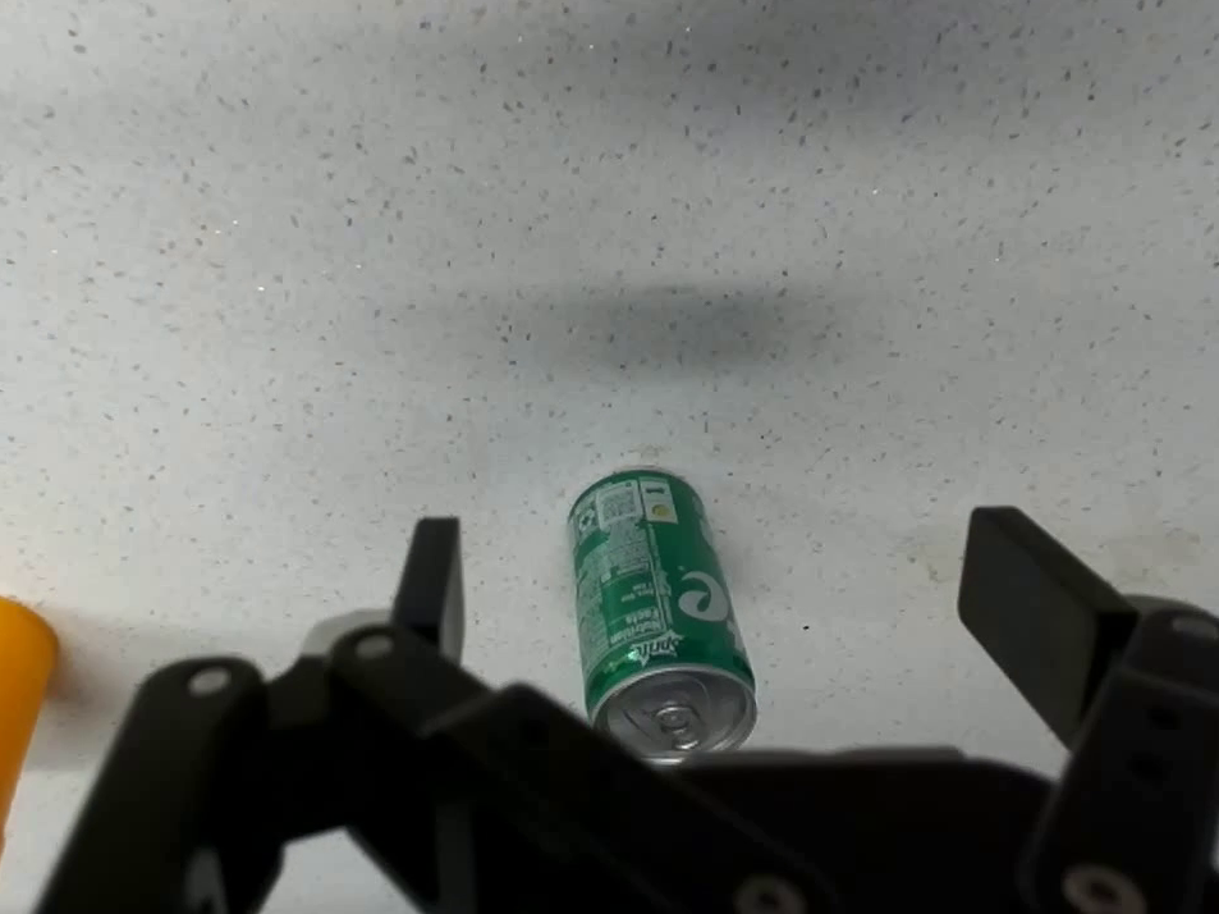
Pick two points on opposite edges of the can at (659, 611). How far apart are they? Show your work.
Physical size ≈ 5.4 cm
Endpoints: (576, 621), (731, 604)
Apparent size = √((731 - 576)² + (621 - 604)²) = 156 px
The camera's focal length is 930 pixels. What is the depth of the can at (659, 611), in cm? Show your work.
Distance = focal length · physical size / apparent size = 930 · 5.4 / 156 = 32.2 cm
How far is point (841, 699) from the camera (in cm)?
46.7
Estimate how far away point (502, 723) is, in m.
0.091
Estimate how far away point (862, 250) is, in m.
0.322
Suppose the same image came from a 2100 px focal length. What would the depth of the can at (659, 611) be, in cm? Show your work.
Distance = focal length · physical size / apparent size = 2100 · 5.4 / 156 = 72.7 cm
